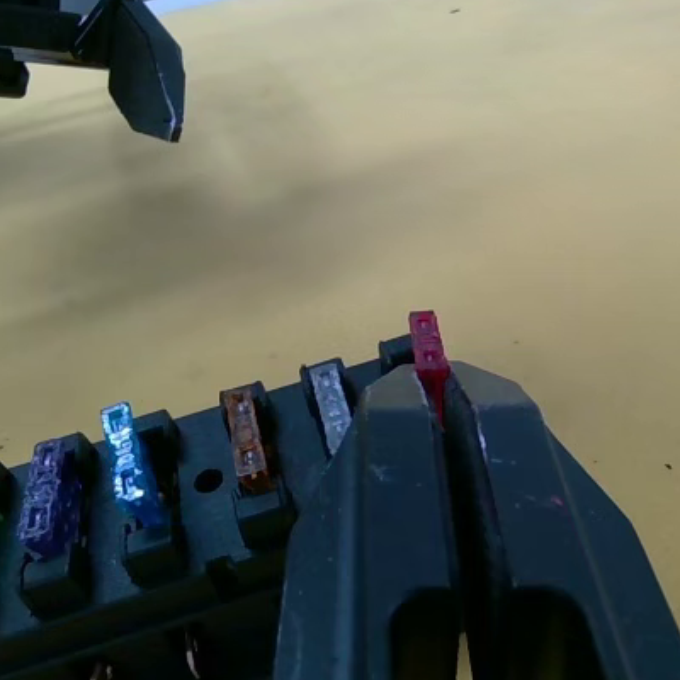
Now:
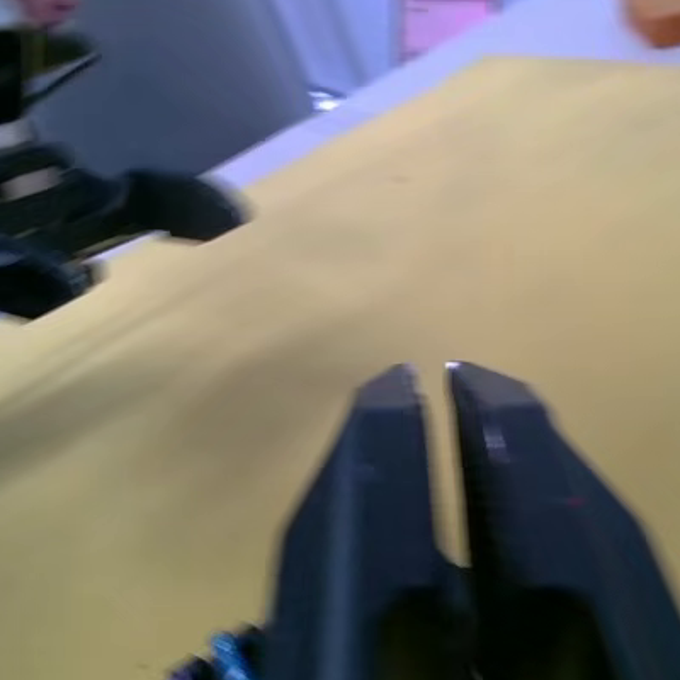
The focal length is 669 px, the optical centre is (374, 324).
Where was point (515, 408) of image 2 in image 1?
on the gripper
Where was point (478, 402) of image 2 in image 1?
on the gripper
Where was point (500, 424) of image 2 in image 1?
on the gripper
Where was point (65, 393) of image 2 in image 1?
out of view
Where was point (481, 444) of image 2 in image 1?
on the gripper
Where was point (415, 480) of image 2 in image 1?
on the gripper
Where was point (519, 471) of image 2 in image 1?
on the gripper
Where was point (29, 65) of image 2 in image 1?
out of view
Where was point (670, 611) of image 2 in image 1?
on the gripper
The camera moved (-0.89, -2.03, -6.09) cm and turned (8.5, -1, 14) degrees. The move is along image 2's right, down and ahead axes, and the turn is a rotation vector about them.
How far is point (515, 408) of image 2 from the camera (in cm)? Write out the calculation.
Same point in image 1: it moves with the camera, so can't triangulate
Depth ~ 8.0 cm
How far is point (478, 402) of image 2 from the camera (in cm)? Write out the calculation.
Same point in image 1: it moves with the camera, so can't triangulate
Depth ~ 8.2 cm
